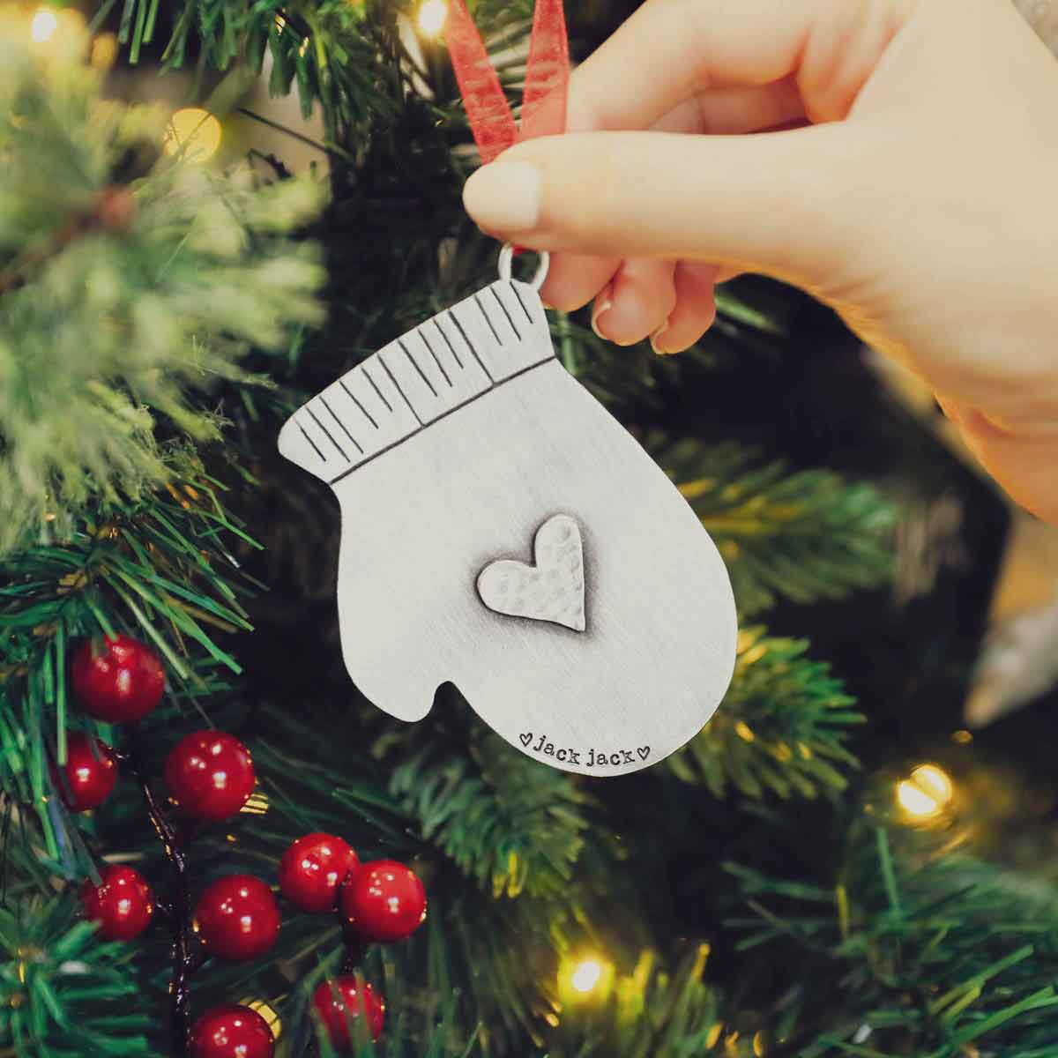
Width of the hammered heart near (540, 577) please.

1.8cm.

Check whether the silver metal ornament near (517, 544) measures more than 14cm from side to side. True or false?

False.

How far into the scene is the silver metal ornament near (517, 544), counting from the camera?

26.1cm.

